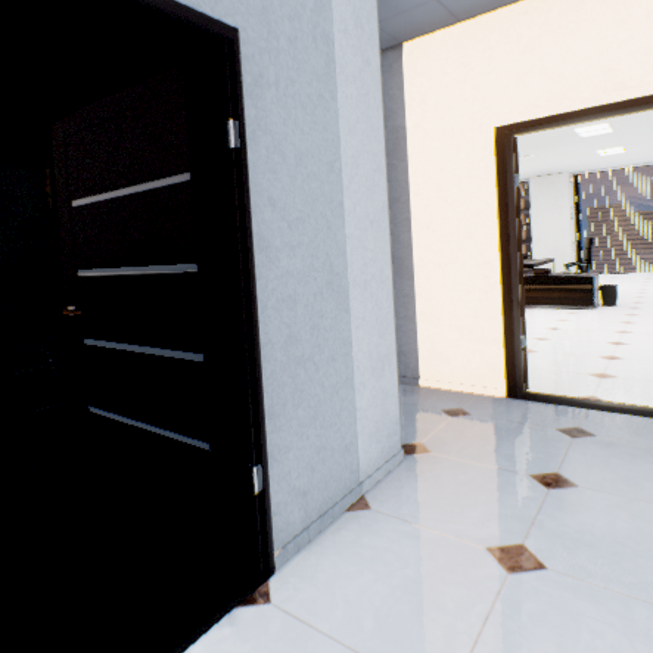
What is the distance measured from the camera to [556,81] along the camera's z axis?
3423 millimetres

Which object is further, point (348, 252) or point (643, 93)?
point (643, 93)

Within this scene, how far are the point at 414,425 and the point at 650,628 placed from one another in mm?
1813

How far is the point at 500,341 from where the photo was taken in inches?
157

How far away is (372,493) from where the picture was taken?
260cm

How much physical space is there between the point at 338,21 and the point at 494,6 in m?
1.92

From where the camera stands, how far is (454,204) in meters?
3.97

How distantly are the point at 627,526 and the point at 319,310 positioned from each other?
5.25 feet

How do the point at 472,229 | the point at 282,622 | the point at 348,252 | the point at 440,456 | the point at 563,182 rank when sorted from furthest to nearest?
the point at 563,182, the point at 472,229, the point at 440,456, the point at 348,252, the point at 282,622

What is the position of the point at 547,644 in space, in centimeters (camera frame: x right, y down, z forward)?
(67, 97, 169)

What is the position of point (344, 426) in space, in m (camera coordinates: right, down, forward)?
(0.07, 0.48, 2.43)

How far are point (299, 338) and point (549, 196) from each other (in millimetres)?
14492

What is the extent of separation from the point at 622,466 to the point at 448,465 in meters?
0.89

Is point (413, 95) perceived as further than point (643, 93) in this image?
Yes

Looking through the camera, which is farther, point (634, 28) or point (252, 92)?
point (634, 28)

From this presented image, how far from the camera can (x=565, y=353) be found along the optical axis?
5429 mm

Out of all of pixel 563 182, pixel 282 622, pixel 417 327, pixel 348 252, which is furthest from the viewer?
pixel 563 182

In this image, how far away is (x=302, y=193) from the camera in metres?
2.06

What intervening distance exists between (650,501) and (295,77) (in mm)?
2546

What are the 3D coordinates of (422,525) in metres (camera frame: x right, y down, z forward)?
(0.41, 0.88, 2.31)

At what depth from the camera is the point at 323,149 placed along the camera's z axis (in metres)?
2.17

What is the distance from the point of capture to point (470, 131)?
12.4 feet

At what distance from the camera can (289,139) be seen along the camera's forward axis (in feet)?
6.43
